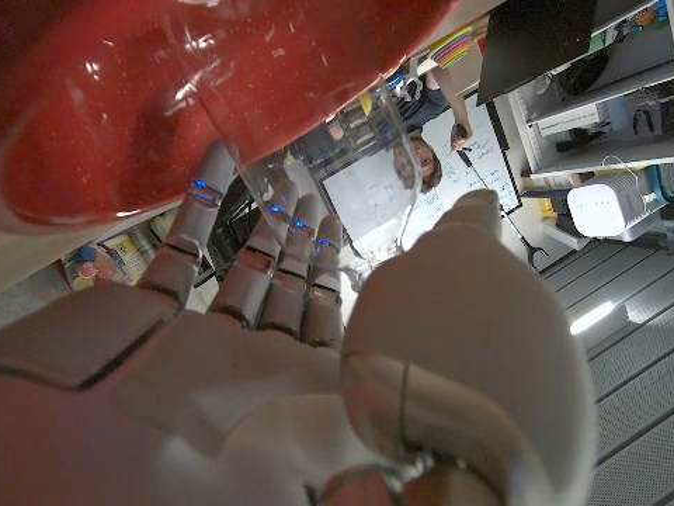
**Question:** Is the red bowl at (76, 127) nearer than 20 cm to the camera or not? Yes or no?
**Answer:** Yes.

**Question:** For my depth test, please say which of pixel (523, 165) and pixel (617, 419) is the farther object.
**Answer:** Pixel (523, 165).

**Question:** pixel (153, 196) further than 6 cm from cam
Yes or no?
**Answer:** Yes.

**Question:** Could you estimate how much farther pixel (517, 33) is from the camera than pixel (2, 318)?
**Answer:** 16.6 cm.

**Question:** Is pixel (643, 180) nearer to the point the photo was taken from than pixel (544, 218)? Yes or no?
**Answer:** Yes.

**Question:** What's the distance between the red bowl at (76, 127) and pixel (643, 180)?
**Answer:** 231.7 cm.

